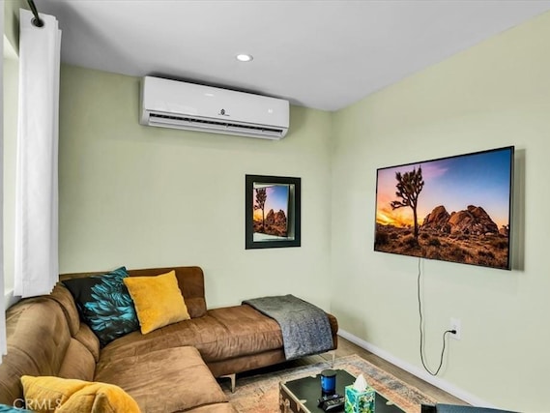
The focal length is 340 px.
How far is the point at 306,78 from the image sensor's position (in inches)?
120

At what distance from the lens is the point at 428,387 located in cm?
266

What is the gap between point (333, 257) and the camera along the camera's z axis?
3.94m

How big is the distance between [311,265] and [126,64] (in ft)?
8.91

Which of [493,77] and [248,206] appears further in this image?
[248,206]

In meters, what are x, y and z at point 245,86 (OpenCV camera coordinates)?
(-0.29, -1.15, 3.22)

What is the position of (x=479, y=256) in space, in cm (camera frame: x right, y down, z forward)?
(137, 34, 228)

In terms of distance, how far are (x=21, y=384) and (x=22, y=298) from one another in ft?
3.21

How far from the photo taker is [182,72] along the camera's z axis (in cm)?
290

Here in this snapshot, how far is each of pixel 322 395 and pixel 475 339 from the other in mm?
1315

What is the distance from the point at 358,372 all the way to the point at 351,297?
884 mm

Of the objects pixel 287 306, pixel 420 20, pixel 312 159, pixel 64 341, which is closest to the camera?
pixel 64 341

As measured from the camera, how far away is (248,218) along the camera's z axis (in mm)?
3521

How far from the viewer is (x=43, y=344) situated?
1.51 meters

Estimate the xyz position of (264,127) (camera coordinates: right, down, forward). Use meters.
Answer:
(-0.11, -0.79, 3.34)

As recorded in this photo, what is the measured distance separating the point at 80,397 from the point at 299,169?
312cm

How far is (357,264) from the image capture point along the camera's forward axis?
11.7 ft

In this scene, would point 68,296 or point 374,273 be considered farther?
point 374,273

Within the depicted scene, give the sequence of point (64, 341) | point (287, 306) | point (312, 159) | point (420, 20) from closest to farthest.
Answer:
point (64, 341), point (420, 20), point (287, 306), point (312, 159)

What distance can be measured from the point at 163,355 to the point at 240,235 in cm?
156

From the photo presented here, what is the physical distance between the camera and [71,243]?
2.81 m

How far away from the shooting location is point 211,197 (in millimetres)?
3352

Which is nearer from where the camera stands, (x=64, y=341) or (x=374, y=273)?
(x=64, y=341)
